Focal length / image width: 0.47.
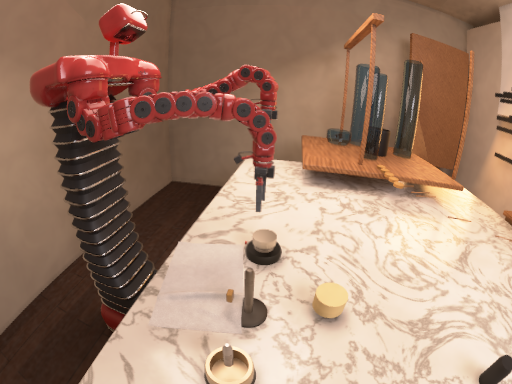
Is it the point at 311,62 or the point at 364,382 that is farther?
the point at 311,62

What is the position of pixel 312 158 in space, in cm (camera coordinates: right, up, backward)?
(41.6, 24.7, -171.3)

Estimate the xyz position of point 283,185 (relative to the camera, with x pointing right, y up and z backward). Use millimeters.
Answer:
(185, 44, -1599)

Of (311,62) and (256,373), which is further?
(311,62)

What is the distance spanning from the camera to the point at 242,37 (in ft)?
8.553

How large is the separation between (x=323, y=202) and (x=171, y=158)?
2735 millimetres

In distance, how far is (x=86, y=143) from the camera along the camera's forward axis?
2.576 ft

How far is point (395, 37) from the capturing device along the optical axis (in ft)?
7.312

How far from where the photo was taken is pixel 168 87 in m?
3.025

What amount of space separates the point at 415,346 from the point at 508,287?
714 mm

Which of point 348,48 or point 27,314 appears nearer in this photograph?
point 27,314

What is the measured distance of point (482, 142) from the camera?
6.358ft

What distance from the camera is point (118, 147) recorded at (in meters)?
2.253

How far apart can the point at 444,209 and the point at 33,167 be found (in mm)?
3040

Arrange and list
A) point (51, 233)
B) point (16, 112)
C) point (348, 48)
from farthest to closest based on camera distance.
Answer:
point (348, 48)
point (51, 233)
point (16, 112)

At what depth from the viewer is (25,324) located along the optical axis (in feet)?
3.139

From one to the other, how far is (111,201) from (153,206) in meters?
1.919

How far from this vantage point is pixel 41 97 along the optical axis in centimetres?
54.6

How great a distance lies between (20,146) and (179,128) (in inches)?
91.09

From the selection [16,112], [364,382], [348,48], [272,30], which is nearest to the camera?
[364,382]

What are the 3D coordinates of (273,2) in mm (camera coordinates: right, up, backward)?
(221, 2397, -2349)

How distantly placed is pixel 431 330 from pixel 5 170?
2391mm

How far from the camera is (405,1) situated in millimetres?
1969
